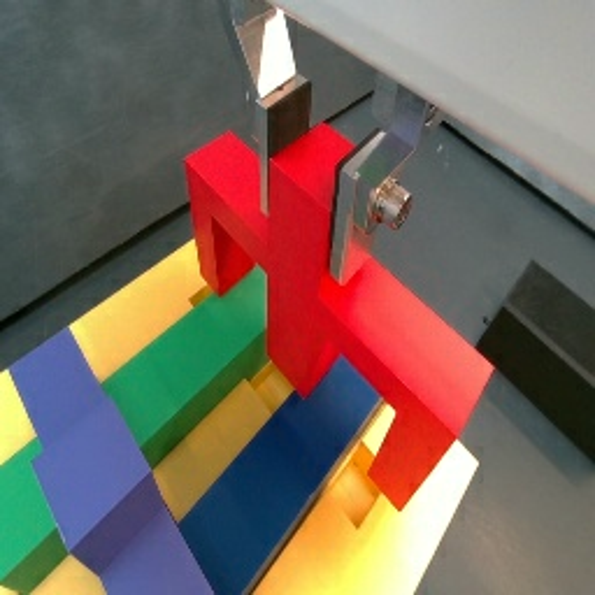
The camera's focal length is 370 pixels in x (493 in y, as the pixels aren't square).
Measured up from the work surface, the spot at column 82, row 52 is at 10.1 centimetres.
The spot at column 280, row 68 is 20.1 centimetres above the work surface.
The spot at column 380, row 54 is 23.0 centimetres above the work surface.
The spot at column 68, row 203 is 3.8 centimetres above the work surface.
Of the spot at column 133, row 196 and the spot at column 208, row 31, the spot at column 208, row 31 is higher.
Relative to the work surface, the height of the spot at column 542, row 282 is 3.0 centimetres.
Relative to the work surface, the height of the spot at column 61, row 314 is 0.0 centimetres.
